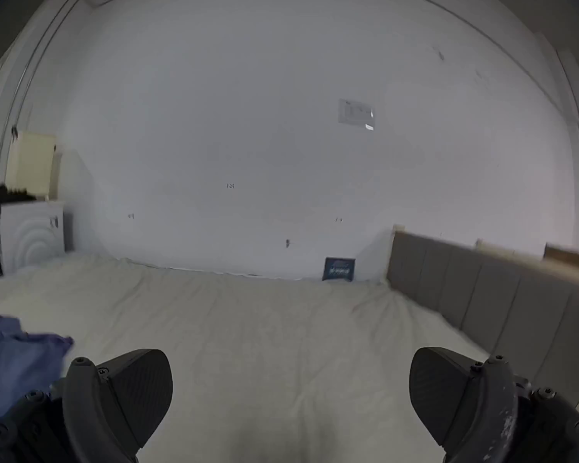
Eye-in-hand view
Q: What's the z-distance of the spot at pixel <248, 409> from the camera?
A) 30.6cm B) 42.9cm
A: A)
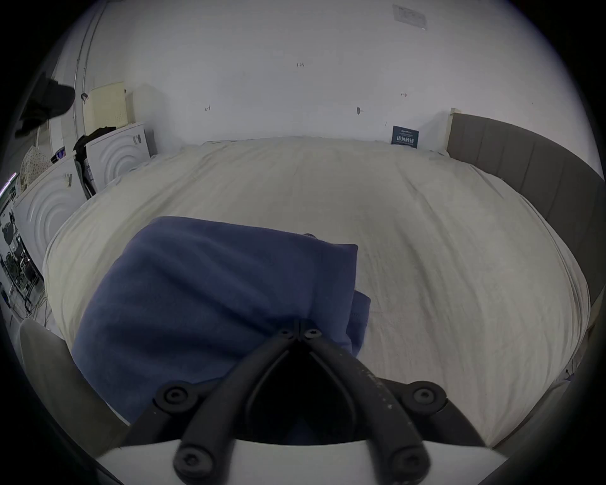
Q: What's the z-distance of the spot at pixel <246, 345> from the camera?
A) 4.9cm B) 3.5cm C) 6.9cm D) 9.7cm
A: D)
